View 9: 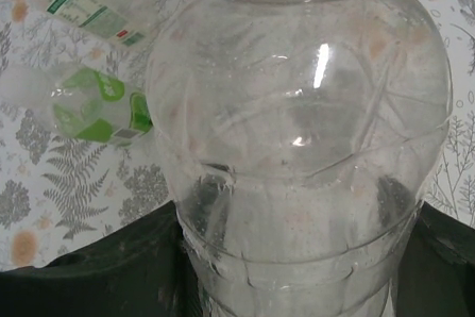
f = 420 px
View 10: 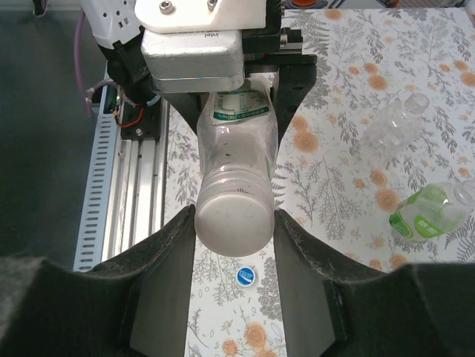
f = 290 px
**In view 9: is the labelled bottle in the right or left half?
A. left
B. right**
A. left

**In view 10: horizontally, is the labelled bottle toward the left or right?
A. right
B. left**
A. right

